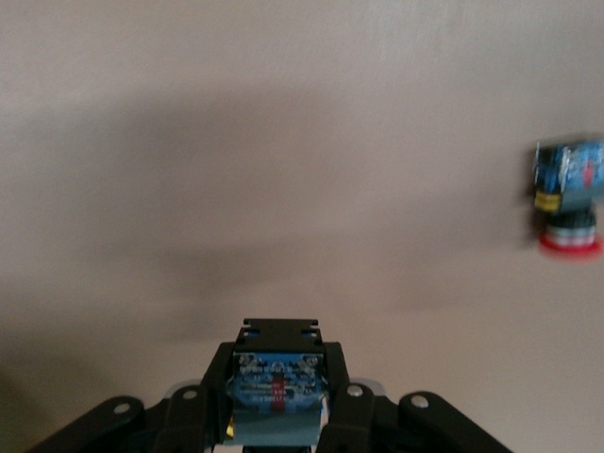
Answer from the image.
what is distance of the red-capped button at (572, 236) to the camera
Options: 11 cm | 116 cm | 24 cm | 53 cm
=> 24 cm
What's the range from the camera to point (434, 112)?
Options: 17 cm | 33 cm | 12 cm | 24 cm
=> 24 cm
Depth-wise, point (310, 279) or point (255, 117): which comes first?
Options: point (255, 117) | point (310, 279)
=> point (255, 117)
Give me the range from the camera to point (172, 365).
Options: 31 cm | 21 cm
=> 31 cm
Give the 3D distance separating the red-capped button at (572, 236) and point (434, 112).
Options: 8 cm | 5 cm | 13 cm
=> 13 cm
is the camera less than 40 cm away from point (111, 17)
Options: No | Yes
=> Yes
